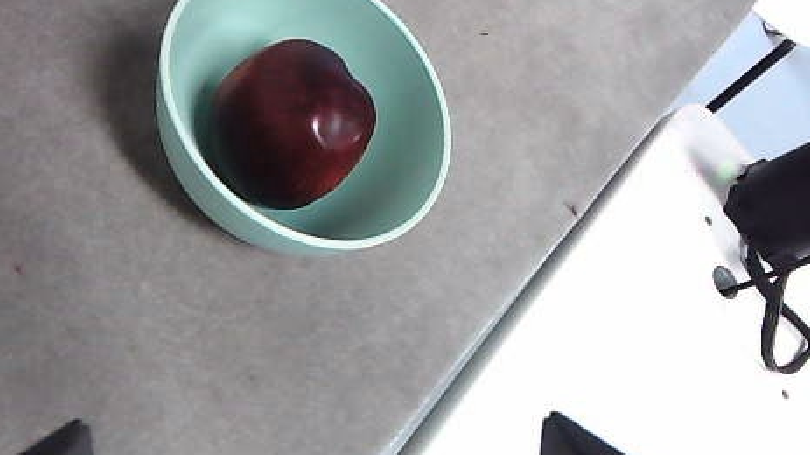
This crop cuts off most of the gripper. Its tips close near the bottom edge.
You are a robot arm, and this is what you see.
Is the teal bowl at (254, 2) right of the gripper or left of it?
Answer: Left
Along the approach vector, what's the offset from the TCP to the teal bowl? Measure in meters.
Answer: 0.232 m
